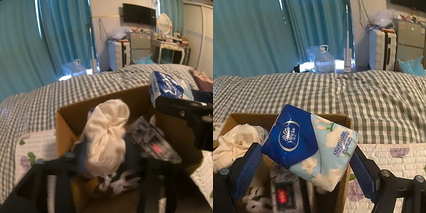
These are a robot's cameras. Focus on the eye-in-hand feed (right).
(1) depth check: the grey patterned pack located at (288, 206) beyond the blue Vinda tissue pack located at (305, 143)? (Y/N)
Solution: Y
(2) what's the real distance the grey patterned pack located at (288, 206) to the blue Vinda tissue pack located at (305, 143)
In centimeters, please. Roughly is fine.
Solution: Looks like 10 cm.
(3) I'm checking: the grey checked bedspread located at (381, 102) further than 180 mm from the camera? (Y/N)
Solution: Y
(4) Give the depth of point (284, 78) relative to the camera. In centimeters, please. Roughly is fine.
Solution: Roughly 48 cm from the viewpoint.
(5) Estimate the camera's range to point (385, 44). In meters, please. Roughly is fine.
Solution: Estimated at 1.27 m.
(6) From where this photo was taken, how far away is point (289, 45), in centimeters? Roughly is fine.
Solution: Depth: 174 cm.
